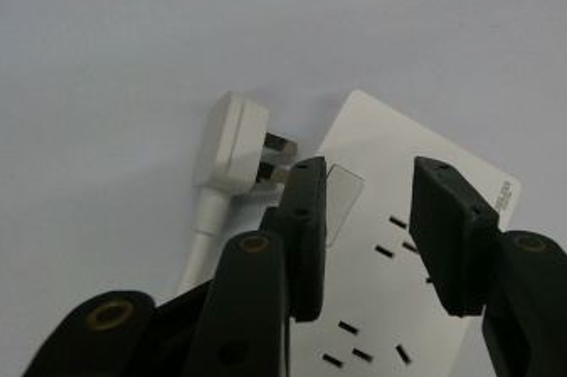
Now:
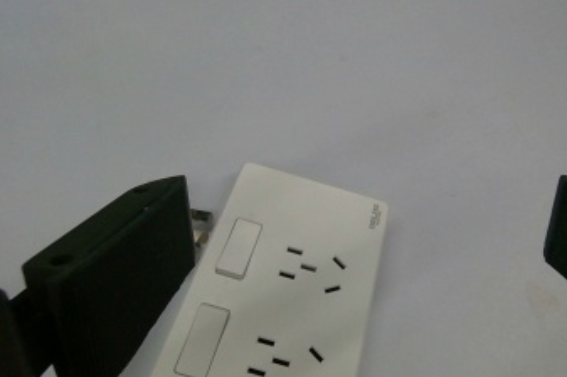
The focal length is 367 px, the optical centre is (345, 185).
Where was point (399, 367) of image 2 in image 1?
[478, 372]
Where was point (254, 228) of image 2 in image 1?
[355, 181]
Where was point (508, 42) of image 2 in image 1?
out of view
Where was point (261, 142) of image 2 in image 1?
[367, 59]
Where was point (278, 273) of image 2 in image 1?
[374, 246]
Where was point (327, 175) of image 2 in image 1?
[441, 123]
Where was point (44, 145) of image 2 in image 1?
[98, 6]
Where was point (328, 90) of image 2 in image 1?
[463, 4]
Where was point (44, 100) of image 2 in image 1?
out of view
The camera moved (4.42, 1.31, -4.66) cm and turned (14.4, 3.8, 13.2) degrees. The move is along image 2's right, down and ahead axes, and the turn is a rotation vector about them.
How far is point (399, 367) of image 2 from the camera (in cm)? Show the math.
In image 1: (478, 372)
Lens distortion: small
Without the rotation = (478, 372) rotated by (-14.4, -3.8, -13.2) degrees = (527, 459)
Shift in x = 527 - 399 = 128 px
Pixels from centre = 527 - 345 = 182 px
Depth = (focal length * move right - pixels from centre * move ahead) / shift = (367 * 4.42 - 182 * (-4.66)) / 128 = (1622.14 - (-848.12)) / 128 = 2470.26 / 128 = 19.3 cm
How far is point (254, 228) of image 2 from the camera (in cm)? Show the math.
In image 1: (355, 181)
Lens distortion: small
Without the rotation = (355, 181) rotated by (-14.4, -3.8, -13.2) degrees = (340, 275)
Shift in x = 340 - 254 = 86 px
Pixels from centre = 340 - 345 = -5 px
Depth = (focal length * move right - pixels from centre * move ahead) / shift = (367 * 4.42 - (-5) * (-4.66)) / 86 = (1622.14 - 23.3) / 86 = 1598.84 / 86 = 18.6 cm
